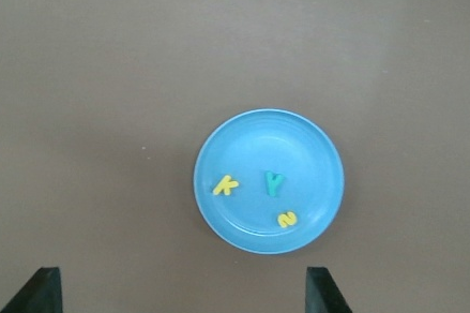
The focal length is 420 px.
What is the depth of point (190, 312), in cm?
60.3
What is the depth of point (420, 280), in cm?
57.6
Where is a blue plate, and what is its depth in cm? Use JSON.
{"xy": [283, 160], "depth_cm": 56.9}
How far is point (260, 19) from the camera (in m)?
0.560
